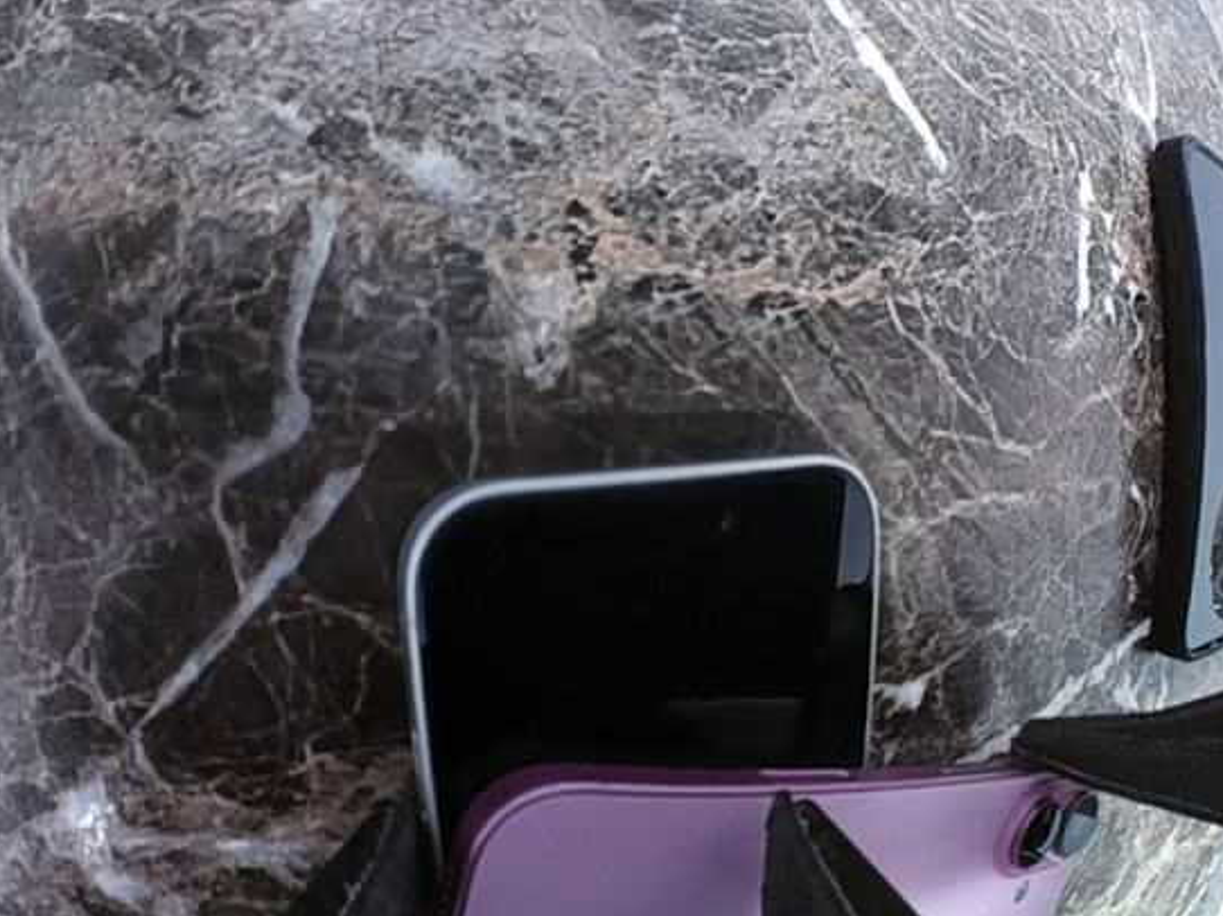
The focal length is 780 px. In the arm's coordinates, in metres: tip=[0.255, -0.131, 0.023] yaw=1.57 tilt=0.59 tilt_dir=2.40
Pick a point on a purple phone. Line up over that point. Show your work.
Purple phone: pixel (644, 872)
Spot straight below the gripper: (595, 845)
Offset right in the picture ≈ 0.004 m
Offset up in the picture ≈ -0.001 m
Picture right, in the arm's axes = (cos(yaw), sin(yaw)) = (cos(1.57), sin(1.57)) = (0.001, 1.000)
Picture up, in the arm's axes = (-sin(yaw), cos(yaw)) = (-1.000, 0.001)
Move = offset right × picture right + offset up × picture up = 0.004 × (0.001, 1.000) + (-0.001) × (-1.000, 0.001) = (0.001, 0.004) m
New position = tip + move = (0.255, -0.131) + (0.001, 0.004) = (0.256, -0.127) m
Length of the move = √(0.001² + 0.004²) = 0.004 m
Already lined up (within 0.02 m)? 0.004 < 0.02, so yes
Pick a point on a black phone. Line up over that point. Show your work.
Black phone: pixel (644, 610)
Spot straight below the gripper: (595, 845)
Offset right in the picture ≈ 0.008 m
Offset up in the picture ≈ 0.032 m
Picture right, in the arm's axes = (cos(yaw), sin(yaw)) = (cos(1.57), sin(1.57)) = (0.001, 1.000)
Picture up, in the arm's axes = (-sin(yaw), cos(yaw)) = (-1.000, 0.001)
Move = offset right × picture right + offset up × picture up = 0.008 × (0.001, 1.000) + 0.032 × (-1.000, 0.001) = (-0.032, 0.008) m
New position = tip + move = (0.255, -0.131) + (-0.032, 0.008) = (0.223, -0.123) m
Length of the move = √((-0.032)² + 0.008²) = 0.033 m
Already lined up (within 0.02 m)? 0.033 ≥ 0.02, so no
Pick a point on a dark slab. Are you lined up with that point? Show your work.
Dark slab: pixel (1215, 395)
Spot straight below the gripper: (595, 845)
Offset right in the picture ≈ 0.188 m
Offset up in the picture ≈ 0.061 m
Picture right, in the arm's axes = (cos(yaw), sin(yaw)) = (cos(1.57), sin(1.57)) = (0.001, 1.000)
Picture up, in the arm's axes = (-sin(yaw), cos(yaw)) = (-1.000, 0.001)
Move = offset right × picture right + offset up × picture up = 0.188 × (0.001, 1.000) + 0.061 × (-1.000, 0.001) = (-0.061, 0.188) m
New position = tip + move = (0.255, -0.131) + (-0.061, 0.188) = (0.194, 0.057) m
Length of the move = √((-0.061)² + 0.188²) = 0.198 m
Lined up (within 0.02 m)? 0.198 ≥ 0.02, so no
